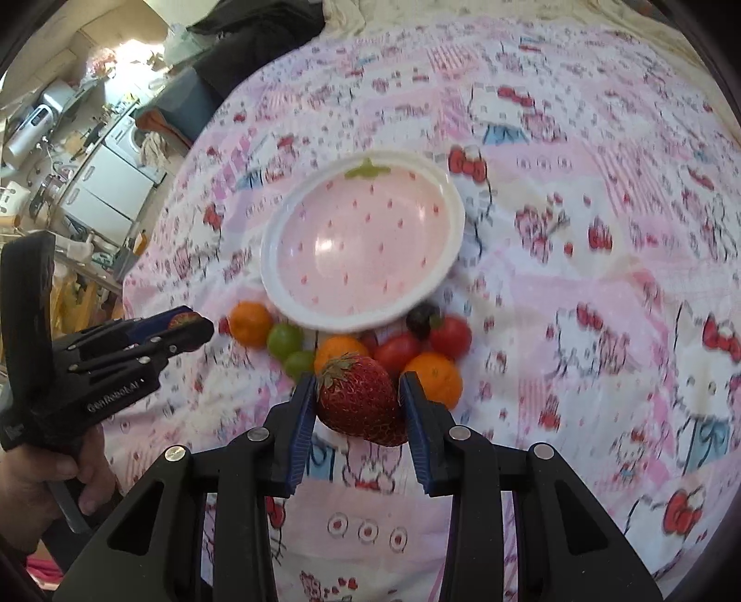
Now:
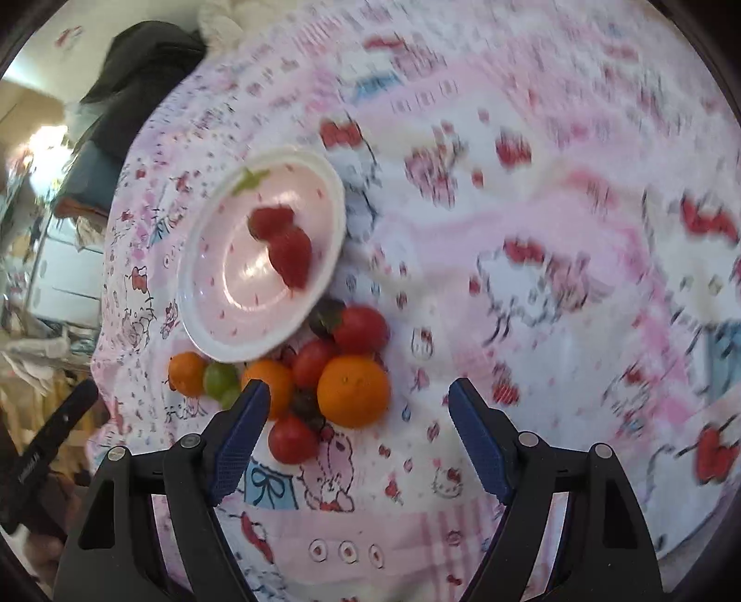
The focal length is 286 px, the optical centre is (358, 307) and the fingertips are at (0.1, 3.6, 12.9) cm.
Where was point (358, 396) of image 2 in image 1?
[442, 388]
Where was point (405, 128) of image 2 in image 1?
[523, 185]
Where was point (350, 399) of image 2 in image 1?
[436, 389]
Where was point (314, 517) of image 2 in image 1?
[345, 492]
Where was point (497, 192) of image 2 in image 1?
[580, 265]
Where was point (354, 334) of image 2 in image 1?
[449, 338]
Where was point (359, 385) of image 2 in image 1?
[446, 380]
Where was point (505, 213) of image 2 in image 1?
[581, 284]
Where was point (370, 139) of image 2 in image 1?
[492, 181]
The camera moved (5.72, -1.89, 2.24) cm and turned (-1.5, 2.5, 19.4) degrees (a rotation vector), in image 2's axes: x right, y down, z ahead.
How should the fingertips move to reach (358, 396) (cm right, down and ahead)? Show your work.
Match in image 1: (442, 388)
Lens distortion: too large to triangulate
Estimated depth ≈ 14.7 cm
Right of the camera = (x - centre x) × depth / focal length = (358 - 358) × 14.7 / 286 = 0.0 cm
Down from the camera = (y - centre y) × depth / focal length = (396 - 307) × 14.7 / 286 = 4.6 cm
Offset = (right, down, depth) - fingertips = (0.0, 4.6, 14.7) - (0.1, 3.6, 12.9) = (-0.1, 1.0, 1.8) cm
Would closing now pinch that exact spot? maybe
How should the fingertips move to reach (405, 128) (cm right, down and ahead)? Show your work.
Match in image 1: (523, 185)
Lens distortion: too large to triangulate
Estimated depth ≈ 18.5 cm
Right of the camera ≈ 3.5 cm
Down from the camera ≈ -13.6 cm
Offset = (right, down, depth) - fingertips = (3.5, -13.6, 18.5) - (0.1, 3.6, 12.9) = (3.4, -17.2, 5.6) cm
Would closing now pinch that exact spot? no
